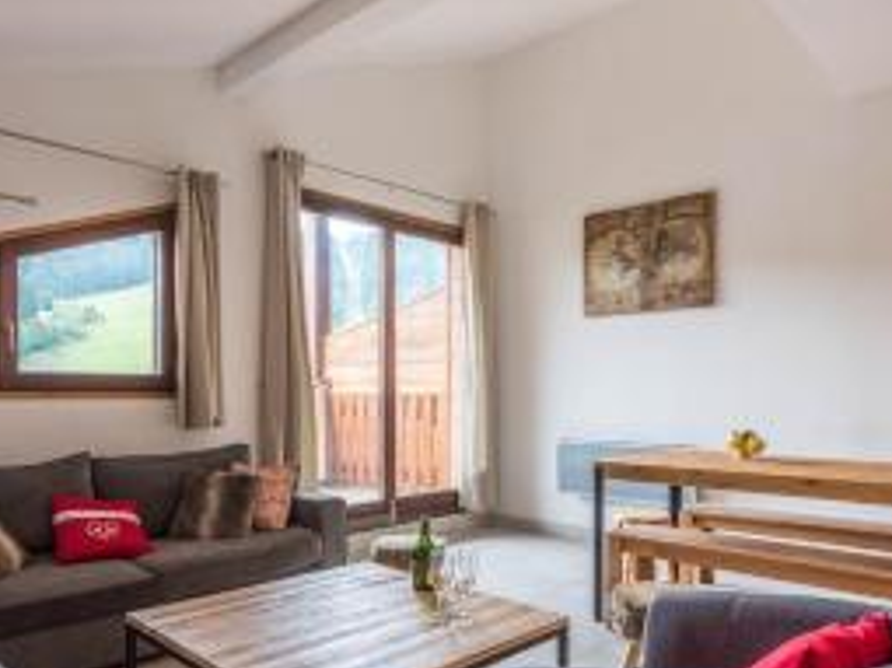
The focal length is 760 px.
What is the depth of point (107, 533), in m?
3.066
